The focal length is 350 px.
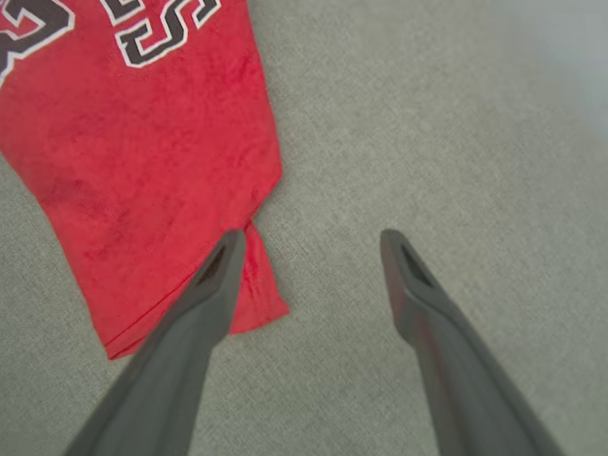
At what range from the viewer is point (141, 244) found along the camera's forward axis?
0.18 metres

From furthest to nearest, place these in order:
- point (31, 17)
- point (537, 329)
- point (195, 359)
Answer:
point (537, 329)
point (31, 17)
point (195, 359)

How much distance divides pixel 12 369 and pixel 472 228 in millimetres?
303

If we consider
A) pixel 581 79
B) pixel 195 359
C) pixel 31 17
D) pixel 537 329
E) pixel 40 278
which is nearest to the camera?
pixel 195 359

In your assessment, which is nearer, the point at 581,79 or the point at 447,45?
the point at 447,45

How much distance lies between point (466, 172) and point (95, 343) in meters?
0.27

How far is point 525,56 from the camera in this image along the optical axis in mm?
285

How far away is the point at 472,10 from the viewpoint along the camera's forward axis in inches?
10.98

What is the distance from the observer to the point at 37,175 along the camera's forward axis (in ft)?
0.58

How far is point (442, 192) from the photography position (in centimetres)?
23.8

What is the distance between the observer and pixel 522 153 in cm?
26.1

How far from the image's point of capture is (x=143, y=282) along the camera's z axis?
18.1 centimetres

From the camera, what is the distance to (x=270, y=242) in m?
0.21

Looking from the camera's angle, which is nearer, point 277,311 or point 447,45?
point 277,311

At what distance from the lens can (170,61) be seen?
0.19m

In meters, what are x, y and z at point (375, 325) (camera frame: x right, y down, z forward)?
(0.045, 0.062, 0.219)

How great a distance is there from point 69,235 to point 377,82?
0.709ft

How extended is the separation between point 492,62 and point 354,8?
0.12 meters

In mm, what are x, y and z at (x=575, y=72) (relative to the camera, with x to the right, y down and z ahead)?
(350, -201, 420)

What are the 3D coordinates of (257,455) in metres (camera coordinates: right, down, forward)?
(-0.028, 0.136, 0.206)

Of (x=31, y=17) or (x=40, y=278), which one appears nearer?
(x=31, y=17)

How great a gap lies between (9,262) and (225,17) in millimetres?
193

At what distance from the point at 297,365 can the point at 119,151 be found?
0.16 m
